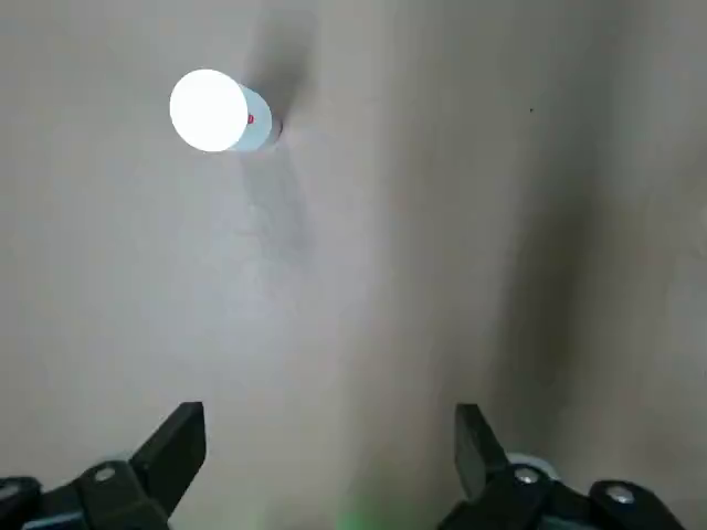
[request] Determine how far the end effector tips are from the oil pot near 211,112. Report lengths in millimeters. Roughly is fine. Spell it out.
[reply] two hundred fifty-nine millimetres
